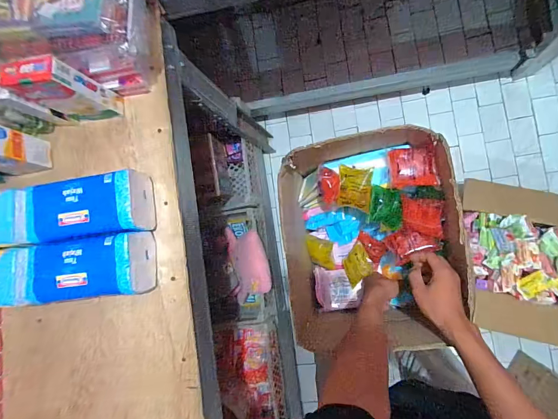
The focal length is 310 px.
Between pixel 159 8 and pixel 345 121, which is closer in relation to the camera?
pixel 159 8

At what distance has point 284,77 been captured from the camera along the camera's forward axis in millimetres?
1412

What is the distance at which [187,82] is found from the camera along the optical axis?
0.725 meters

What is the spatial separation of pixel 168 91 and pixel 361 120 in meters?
0.898

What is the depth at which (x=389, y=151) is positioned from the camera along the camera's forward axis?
0.559 metres

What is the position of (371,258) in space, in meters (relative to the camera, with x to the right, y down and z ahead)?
(0.211, 0.110, 0.685)

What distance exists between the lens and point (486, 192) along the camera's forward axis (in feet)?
3.440

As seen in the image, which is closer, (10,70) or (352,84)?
(10,70)

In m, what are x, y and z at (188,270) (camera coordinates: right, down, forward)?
(-0.158, 0.109, 0.584)

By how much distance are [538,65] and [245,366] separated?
1.566 metres

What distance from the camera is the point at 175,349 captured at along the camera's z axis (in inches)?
22.44

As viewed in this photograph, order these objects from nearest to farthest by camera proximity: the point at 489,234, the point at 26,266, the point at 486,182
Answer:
the point at 26,266
the point at 489,234
the point at 486,182

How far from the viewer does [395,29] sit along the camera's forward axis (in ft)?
4.139

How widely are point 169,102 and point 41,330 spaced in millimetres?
491

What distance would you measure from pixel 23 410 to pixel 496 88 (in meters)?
1.658

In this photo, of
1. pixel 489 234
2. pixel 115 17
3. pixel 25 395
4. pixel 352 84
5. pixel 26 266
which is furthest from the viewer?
pixel 352 84

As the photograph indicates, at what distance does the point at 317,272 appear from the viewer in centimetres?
74.9

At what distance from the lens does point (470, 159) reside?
3.844 ft

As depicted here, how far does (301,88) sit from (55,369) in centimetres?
125.6

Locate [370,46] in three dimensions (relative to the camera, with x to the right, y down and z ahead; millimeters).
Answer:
(399, -697, 1304)

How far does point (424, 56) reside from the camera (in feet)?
4.054

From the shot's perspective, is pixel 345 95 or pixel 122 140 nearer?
pixel 122 140

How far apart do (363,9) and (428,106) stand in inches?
19.26
